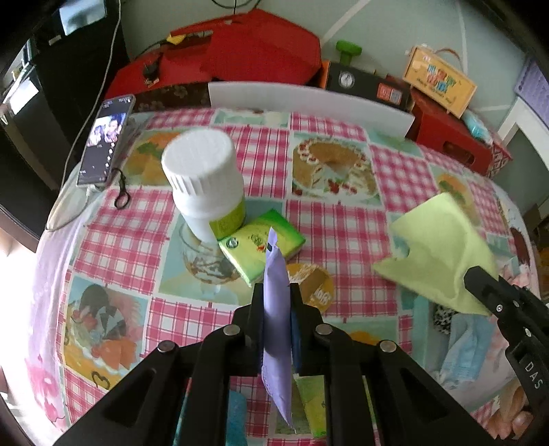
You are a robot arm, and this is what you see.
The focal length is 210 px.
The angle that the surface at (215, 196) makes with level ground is 87 degrees.
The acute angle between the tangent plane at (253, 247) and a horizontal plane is 4 degrees.
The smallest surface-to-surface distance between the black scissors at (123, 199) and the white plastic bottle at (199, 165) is 11.4 centimetres.
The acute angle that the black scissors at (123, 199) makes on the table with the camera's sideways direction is 54 degrees.
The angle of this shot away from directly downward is 28 degrees.
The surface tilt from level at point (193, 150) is 1 degree.
